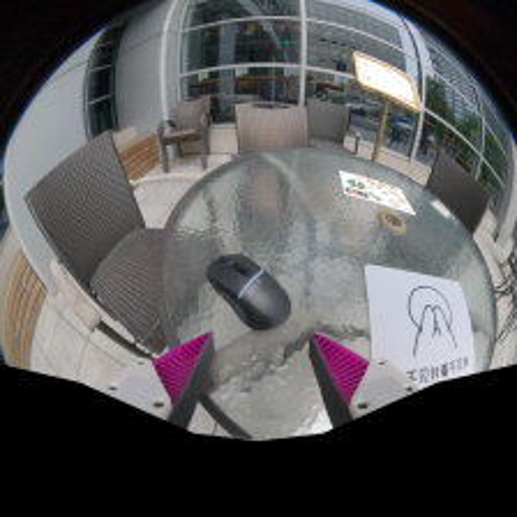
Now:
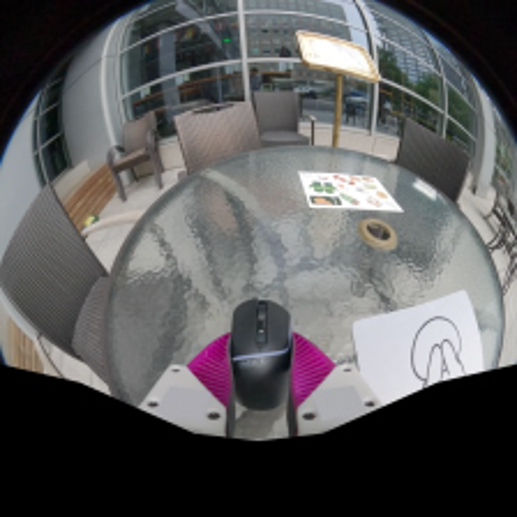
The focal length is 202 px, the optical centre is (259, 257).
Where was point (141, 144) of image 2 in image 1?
[194, 124]
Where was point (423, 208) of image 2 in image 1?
[434, 219]
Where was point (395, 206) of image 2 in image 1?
[410, 210]
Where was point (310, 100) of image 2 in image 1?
[358, 117]
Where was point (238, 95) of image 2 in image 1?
[291, 99]
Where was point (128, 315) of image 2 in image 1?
[191, 231]
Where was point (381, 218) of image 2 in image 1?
[397, 214]
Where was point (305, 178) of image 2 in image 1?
[344, 175]
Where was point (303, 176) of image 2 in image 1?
[342, 173]
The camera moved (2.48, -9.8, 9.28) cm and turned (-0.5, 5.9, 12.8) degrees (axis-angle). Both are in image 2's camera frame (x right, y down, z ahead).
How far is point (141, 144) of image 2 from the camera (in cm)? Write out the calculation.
Match in image 1: (194, 124)
Lens distortion: too large to triangulate
Depth by eye ≈ 201.4 cm
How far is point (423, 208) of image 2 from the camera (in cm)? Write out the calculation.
Match in image 1: (434, 219)
Lens distortion: too large to triangulate
Depth by eye ≈ 35.3 cm
